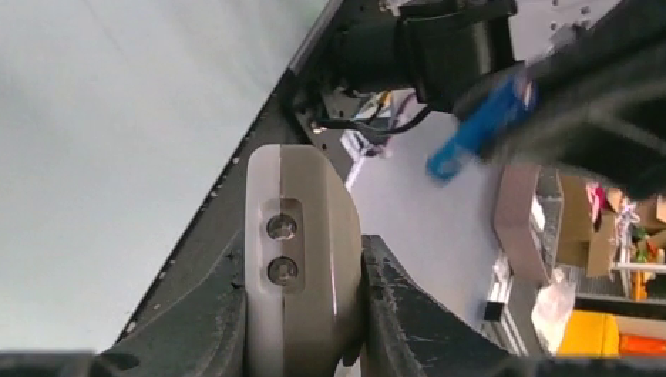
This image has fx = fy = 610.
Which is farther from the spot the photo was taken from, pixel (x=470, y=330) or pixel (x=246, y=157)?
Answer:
pixel (x=246, y=157)
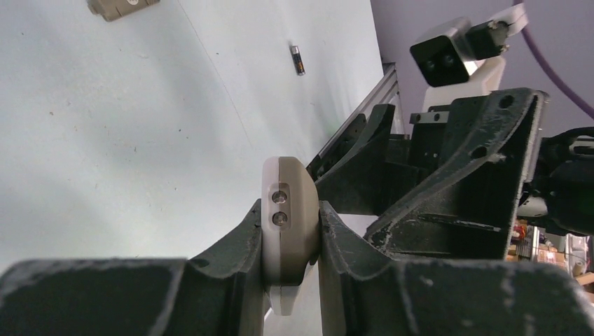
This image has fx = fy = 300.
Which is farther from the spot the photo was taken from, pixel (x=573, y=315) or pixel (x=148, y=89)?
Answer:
pixel (x=148, y=89)
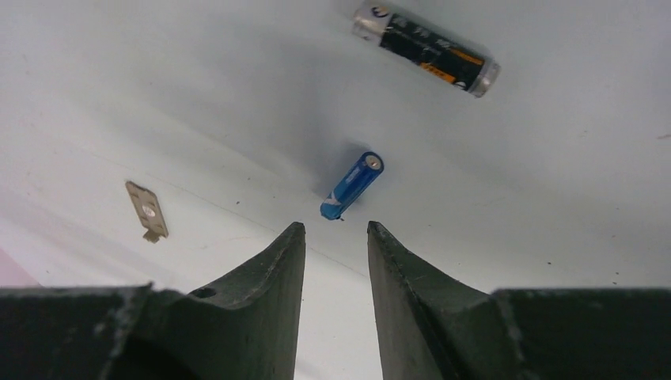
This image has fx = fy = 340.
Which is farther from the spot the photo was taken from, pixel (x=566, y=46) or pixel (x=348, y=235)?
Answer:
pixel (x=348, y=235)
